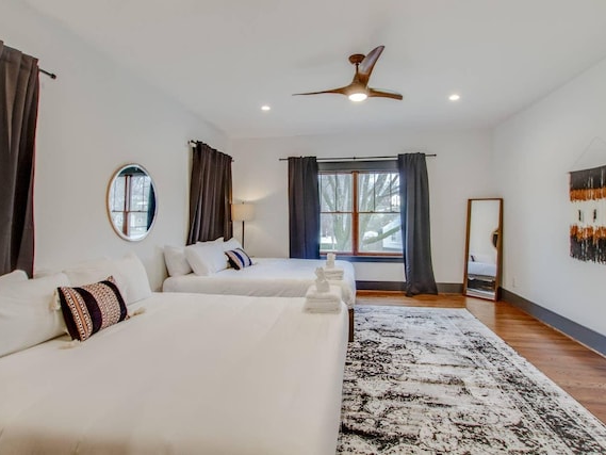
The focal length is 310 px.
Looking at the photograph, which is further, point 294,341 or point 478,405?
point 478,405

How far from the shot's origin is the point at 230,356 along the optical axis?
4.78 feet

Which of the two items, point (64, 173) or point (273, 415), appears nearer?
point (273, 415)

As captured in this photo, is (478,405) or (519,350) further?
(519,350)

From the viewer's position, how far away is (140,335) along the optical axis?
1751mm

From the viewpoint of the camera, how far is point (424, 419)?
1.84 m

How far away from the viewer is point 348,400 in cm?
203

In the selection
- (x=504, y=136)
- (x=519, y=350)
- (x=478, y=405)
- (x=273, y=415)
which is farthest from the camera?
(x=504, y=136)

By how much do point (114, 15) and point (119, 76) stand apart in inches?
31.2

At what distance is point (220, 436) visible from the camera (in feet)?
3.03

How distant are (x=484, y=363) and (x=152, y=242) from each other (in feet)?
11.1

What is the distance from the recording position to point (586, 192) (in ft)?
9.74

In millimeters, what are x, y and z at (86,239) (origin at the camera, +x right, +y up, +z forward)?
(-1746, -94, 2460)

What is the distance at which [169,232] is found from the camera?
3.69m

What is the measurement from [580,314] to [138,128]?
4.78 metres

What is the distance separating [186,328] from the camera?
1849 mm

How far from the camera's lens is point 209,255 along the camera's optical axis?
3.64 meters

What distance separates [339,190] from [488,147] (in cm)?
243

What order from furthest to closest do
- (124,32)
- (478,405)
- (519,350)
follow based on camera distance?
(519,350), (124,32), (478,405)

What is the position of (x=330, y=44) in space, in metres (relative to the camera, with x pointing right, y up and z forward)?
(0.22, 1.48, 2.48)

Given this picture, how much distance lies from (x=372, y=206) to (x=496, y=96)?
2.31 metres

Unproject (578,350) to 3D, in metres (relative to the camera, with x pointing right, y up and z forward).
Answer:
(2.55, -1.13, 2.87)

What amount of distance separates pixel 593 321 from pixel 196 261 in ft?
13.0
